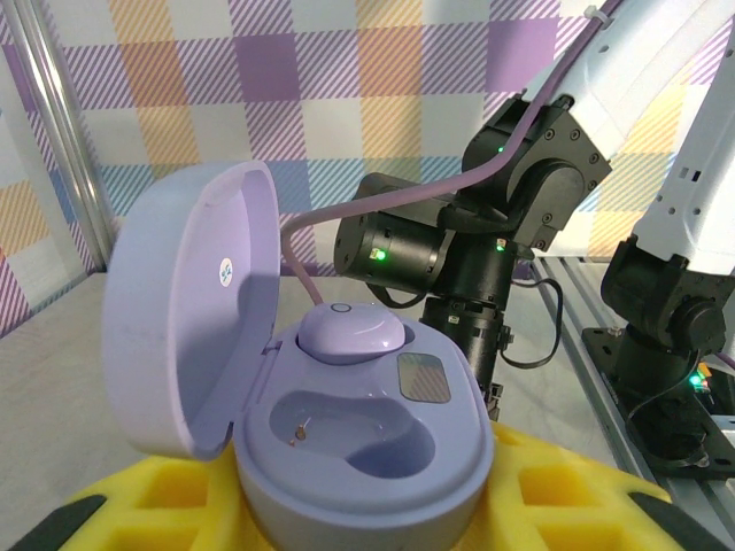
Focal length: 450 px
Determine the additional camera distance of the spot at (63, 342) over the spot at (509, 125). 27.7 centimetres
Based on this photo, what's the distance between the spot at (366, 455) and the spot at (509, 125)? 27.3 centimetres
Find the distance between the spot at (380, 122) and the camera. 66.4 centimetres
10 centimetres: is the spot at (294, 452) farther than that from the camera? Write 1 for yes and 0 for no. 0
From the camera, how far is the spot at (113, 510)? 5.7 centimetres
